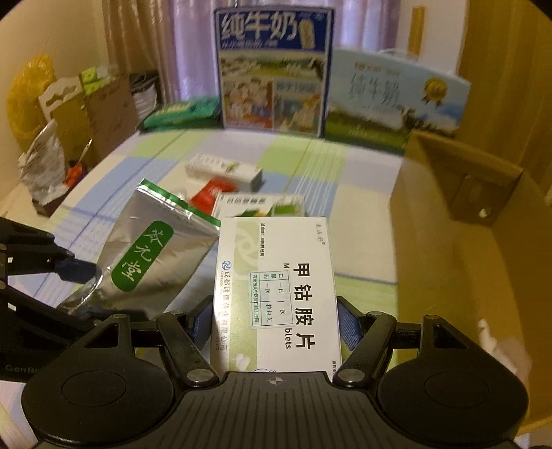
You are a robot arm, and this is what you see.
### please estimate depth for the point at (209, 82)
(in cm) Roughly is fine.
126 centimeters

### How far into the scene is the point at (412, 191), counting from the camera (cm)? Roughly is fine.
25 centimeters

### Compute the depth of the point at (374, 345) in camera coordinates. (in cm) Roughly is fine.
7 centimeters

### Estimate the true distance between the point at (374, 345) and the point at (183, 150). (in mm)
491 millimeters

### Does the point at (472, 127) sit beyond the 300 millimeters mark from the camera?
yes

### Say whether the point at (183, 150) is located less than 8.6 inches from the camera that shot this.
no

